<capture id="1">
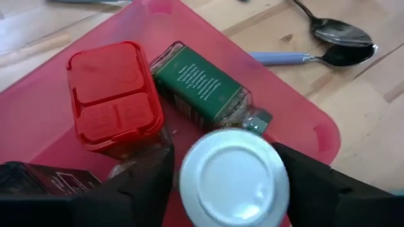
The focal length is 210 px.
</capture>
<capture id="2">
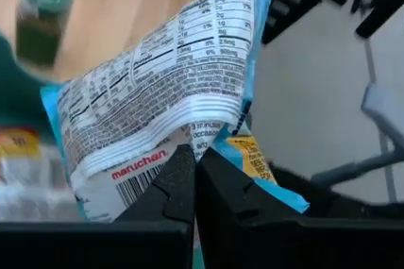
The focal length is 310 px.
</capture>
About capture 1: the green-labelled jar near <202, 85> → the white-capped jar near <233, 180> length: 10cm
